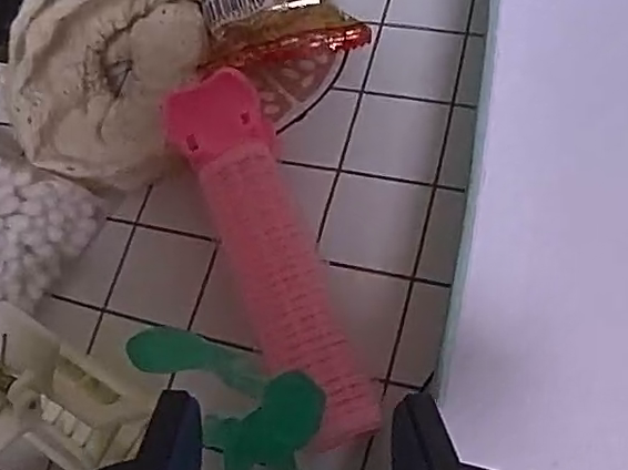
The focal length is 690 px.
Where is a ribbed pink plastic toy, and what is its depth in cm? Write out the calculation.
Location: (218, 123)
Edge pixels: (234, 277), (311, 245)
Span in pixels = √((311 − 234)² + (277 − 245)²) = 83 px
Actual span ≈ 2.1 cm
Distance from the camera = focal length × actual span / span in pixels = 690 × 2.1 / 83 = 17.5 cm
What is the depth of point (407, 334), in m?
0.18
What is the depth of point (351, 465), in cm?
16.6
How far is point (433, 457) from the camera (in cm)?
9.5
